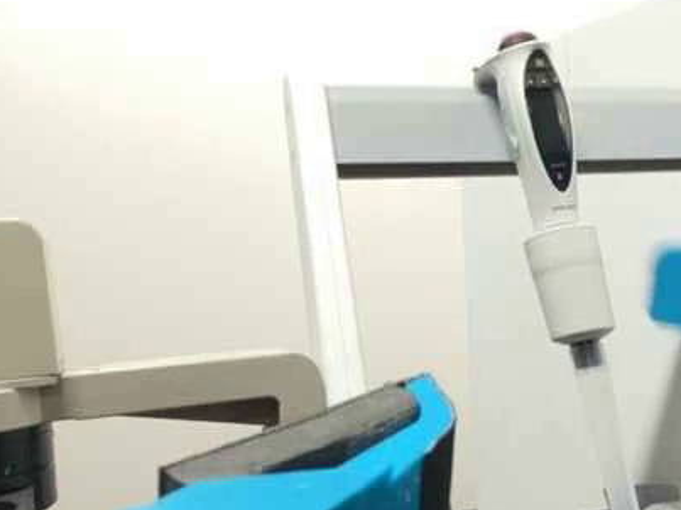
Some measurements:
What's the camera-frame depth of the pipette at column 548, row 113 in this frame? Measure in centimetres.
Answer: About 40.9 cm from the camera.
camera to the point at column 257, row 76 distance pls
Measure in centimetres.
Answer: 108.5 cm, roughly.
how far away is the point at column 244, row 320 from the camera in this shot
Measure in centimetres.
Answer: The camera is 103.5 cm from the point at column 244, row 320.
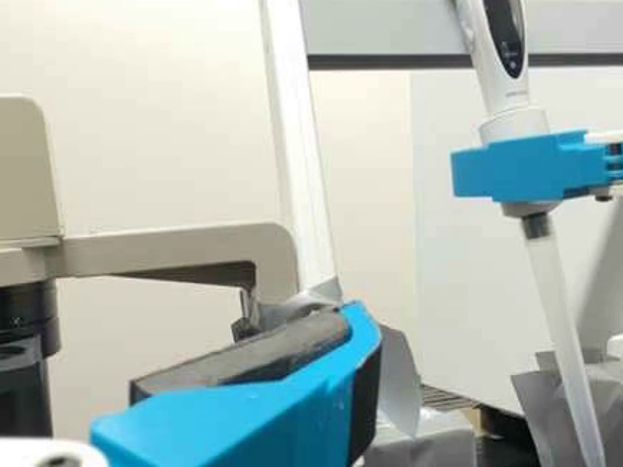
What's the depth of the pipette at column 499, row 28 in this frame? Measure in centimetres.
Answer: About 38.2 cm from the camera.
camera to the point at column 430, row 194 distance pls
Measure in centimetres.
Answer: 71.3 cm, roughly.
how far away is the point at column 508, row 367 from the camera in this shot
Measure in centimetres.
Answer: The camera is 62.6 cm from the point at column 508, row 367.
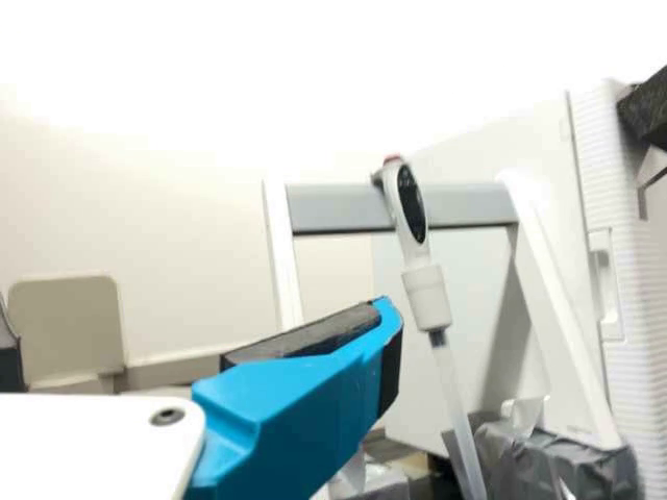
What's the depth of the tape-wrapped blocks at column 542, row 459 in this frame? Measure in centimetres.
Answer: About 43.0 cm from the camera.
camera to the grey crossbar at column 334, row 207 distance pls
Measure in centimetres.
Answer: 45.1 cm, roughly.
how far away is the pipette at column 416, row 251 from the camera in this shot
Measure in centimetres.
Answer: The camera is 42.8 cm from the pipette at column 416, row 251.
